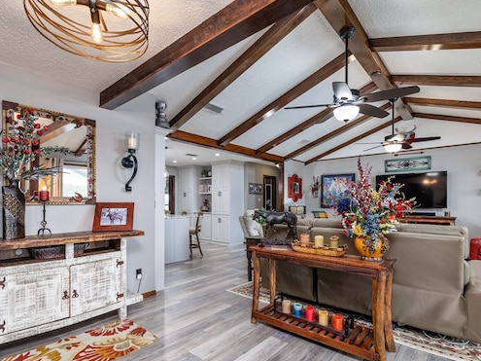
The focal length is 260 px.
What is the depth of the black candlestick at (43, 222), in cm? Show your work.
Edges: (40, 201), (45, 235)
True size ~ 33.4 cm
Size in the image = sqrt((45 - 40)**2 + (235 - 201)**2) = 34 px
Depth = focal length * true size / size in the image = 260 * 33.4 / 34 = 255.4 cm
